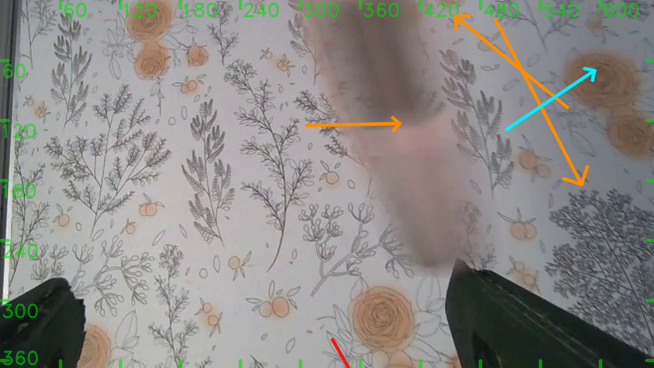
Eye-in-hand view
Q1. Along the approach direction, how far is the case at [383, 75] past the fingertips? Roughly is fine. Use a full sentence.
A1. The forward offset of the case at [383, 75] from the gripper's fingertips along the gripper's pointing direction is 24 cm.

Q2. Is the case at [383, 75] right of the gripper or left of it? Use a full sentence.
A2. To reach the case at [383, 75], the hand has to go right.

